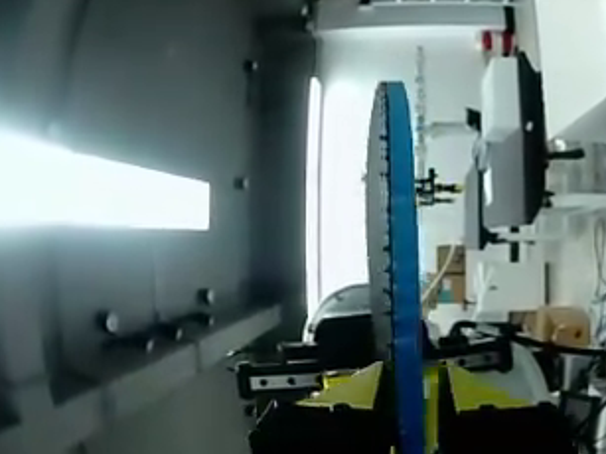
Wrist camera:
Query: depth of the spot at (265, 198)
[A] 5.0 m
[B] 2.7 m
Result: [A]
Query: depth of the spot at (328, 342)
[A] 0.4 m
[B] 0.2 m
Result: [B]
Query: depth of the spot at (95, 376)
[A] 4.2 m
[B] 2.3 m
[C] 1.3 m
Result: [B]
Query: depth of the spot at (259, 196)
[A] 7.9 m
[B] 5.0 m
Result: [B]
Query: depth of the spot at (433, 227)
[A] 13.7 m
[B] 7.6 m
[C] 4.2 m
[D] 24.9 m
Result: [C]
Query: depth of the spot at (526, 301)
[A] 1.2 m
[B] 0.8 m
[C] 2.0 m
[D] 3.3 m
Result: [D]
